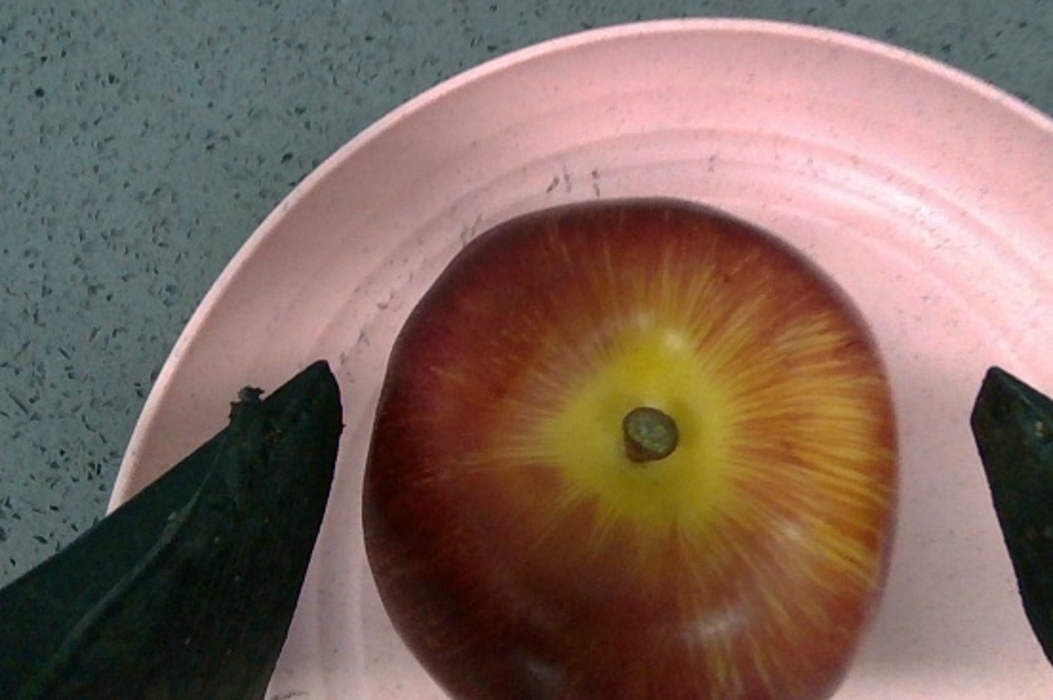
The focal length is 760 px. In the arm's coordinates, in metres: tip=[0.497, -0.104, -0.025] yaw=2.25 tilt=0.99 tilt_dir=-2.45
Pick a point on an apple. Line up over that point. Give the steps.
Apple: at (631, 476)
Going straight down, the gripper lands at: (654, 393)
Error right in the picture ≈ -0.004 m
Error up in the picture ≈ -0.012 m
Picture right, in the arm's axes = (cos(yaw), sin(yaw)) = (cos(2.25), sin(2.25)) = (-0.628, 0.778)
Picture up, in the arm's axes = (-sin(yaw), cos(yaw)) = (-0.778, -0.628)
Move = error right × picture right + error up × picture up = -0.004 × (-0.628, 0.778) + (-0.012) × (-0.778, -0.628) = (0.012, 0.004) m
Target = tip + move = (0.497, -0.104) + (0.012, 0.004) = (0.509, -0.100) m
Length of the move = √(0.012² + 0.004²) = 0.013 m
Already lined up (within 0.02 m)? 0.013 < 0.02, so yes
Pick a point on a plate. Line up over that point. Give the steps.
Plate: at (987, 242)
Going straight down, the gripper lands at: (654, 393)
Error right in the picture ≈ 0.079 m
Error up in the picture ≈ 0.048 m
Picture right, in the arm's axes = (cos(yaw), sin(yaw)) = (cos(2.25), sin(2.25)) = (-0.628, 0.778)
Picture up, in the arm's axes = (-sin(yaw), cos(yaw)) = (-0.778, -0.628)
Move = error right × picture right + error up × picture up = 0.079 × (-0.628, 0.778) + 0.048 × (-0.778, -0.628) = (-0.087, 0.031) m
Target = tip + move = (0.497, -0.104) + (-0.087, 0.031) = (0.410, -0.073) m
Length of the move = √((-0.087)² + 0.031²) = 0.092 m
Already lined up (within 0.02 m)? 0.092 ≥ 0.02, so no
